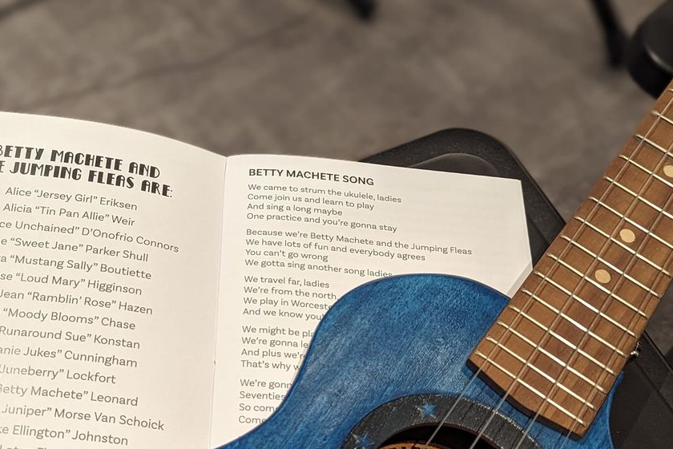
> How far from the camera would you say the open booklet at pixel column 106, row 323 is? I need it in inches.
16 in.
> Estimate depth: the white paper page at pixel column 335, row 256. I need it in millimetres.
445 mm.
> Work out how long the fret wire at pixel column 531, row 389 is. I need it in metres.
0.05 m.
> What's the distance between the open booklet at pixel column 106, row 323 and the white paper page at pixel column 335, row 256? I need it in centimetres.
10 cm.
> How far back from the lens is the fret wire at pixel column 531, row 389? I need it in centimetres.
40 cm.
